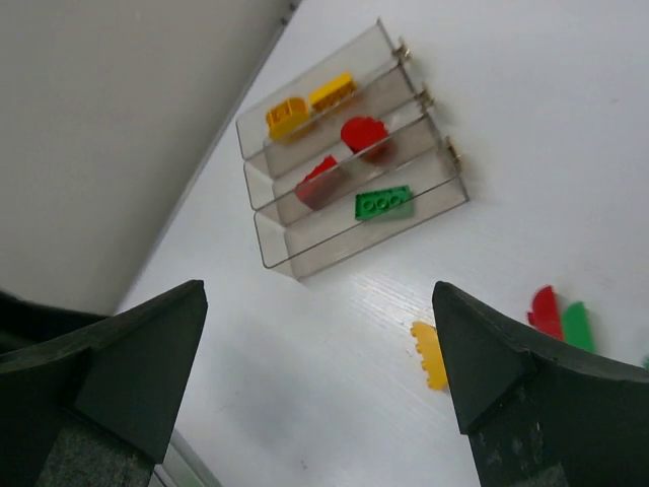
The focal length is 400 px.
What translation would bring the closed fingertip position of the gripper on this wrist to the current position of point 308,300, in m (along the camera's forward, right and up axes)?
(0.320, -0.023, -0.051)

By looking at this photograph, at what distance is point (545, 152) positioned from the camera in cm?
39.5

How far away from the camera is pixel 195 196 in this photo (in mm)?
622

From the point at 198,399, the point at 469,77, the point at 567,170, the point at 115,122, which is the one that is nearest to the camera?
the point at 567,170

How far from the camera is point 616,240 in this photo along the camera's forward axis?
343mm

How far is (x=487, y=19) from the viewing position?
18.74 inches

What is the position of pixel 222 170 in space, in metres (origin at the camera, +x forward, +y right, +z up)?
(0.613, -0.171, 0.107)

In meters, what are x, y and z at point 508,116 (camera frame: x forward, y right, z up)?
(0.426, 0.189, 0.134)

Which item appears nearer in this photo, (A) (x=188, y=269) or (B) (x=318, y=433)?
(B) (x=318, y=433)

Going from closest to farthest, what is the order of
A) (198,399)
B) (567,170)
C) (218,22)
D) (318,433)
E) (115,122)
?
(567,170) < (318,433) < (198,399) < (115,122) < (218,22)

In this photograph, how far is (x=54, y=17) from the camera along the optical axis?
474 millimetres

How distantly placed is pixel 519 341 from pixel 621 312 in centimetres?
31.0

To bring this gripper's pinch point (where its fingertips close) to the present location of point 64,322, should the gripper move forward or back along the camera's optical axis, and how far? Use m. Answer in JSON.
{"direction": "forward", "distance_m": 0.164}

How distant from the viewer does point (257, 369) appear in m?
0.472

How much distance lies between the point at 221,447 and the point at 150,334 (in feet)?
1.393

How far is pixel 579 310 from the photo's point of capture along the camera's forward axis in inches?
12.35

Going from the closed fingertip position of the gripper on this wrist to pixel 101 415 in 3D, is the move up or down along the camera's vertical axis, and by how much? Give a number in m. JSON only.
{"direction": "down", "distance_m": 0.018}

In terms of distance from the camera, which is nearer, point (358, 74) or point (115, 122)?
point (358, 74)

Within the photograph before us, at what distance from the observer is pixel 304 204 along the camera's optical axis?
0.481 meters

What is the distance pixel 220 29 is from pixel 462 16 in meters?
0.375

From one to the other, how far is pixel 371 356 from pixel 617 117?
0.333 m

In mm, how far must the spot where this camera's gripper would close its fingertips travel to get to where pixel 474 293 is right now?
277

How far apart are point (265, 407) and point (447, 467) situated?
206 mm

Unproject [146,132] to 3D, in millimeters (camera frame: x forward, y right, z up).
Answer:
(603, -285, 165)

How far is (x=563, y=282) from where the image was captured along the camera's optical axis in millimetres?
352

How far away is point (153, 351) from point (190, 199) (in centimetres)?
55.4

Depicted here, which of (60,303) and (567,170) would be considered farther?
(60,303)
